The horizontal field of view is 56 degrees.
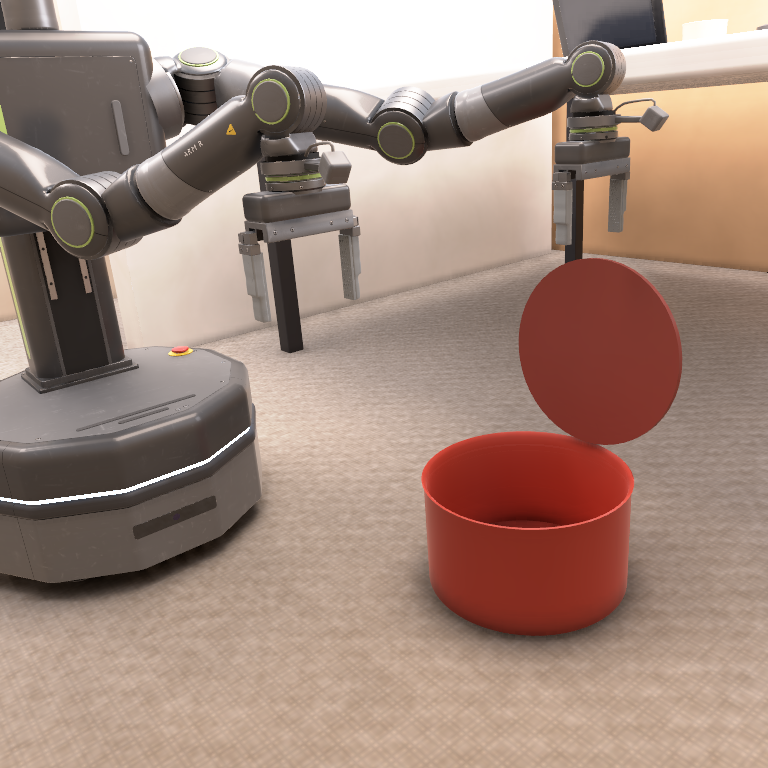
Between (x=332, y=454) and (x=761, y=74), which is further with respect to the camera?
(x=332, y=454)

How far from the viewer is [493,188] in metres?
3.157

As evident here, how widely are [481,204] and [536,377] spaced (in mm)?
2099

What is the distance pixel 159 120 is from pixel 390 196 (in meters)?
1.767

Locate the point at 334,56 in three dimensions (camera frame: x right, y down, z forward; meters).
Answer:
(-0.172, -1.139, 2.521)

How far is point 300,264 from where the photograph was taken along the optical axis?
262.2 centimetres

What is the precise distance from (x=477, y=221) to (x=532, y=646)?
242.9cm

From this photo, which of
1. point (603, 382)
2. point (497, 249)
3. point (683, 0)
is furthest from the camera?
point (497, 249)

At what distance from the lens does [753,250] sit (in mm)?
2829

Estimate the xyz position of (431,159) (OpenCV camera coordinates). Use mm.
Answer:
(190, -898, 2900)

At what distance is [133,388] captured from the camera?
127.0 centimetres

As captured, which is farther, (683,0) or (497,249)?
(497,249)

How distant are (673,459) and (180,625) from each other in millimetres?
964

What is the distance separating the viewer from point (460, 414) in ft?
5.637

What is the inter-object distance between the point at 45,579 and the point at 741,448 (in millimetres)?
1293

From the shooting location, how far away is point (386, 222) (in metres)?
2.827

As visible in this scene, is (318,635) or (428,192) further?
(428,192)

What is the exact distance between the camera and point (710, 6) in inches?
106.60

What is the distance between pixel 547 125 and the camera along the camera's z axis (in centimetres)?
328.5

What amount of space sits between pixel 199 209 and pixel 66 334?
3.769ft

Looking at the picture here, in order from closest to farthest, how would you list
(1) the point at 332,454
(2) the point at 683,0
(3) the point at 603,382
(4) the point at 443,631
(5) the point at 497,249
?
(4) the point at 443,631
(3) the point at 603,382
(1) the point at 332,454
(2) the point at 683,0
(5) the point at 497,249

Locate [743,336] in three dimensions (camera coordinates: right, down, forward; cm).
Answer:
(104.4, -13.8, 210.5)

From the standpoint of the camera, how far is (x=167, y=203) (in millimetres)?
805
